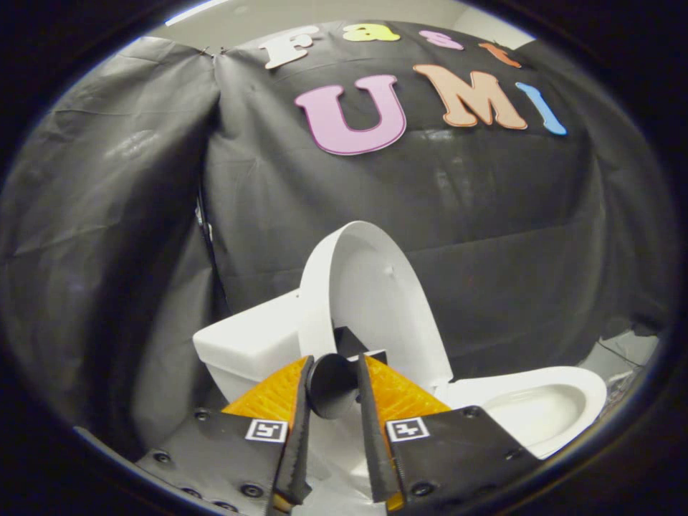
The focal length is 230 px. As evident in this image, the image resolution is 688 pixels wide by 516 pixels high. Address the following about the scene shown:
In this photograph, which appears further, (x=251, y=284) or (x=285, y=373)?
(x=251, y=284)

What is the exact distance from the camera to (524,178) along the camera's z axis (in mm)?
505

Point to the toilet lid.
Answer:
[373, 294]

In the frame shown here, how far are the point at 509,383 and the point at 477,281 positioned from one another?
0.336 meters

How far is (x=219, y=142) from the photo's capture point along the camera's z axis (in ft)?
1.866

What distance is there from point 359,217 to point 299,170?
8.53 inches

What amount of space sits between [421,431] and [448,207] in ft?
1.948

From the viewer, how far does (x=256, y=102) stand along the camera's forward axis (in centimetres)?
55.8

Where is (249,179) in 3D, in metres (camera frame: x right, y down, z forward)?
(-0.260, -0.253, 0.582)

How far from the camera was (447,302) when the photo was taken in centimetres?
57.5

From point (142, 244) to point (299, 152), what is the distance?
47.1cm

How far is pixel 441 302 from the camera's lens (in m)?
0.576

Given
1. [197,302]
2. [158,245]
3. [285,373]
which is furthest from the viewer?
[197,302]

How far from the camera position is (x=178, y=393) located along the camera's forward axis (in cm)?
29.6

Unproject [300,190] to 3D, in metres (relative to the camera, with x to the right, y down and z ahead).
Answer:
(-0.112, -0.201, 0.581)

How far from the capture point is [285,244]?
1.949 ft

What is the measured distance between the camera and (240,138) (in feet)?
1.881

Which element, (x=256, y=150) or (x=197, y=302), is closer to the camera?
(x=197, y=302)
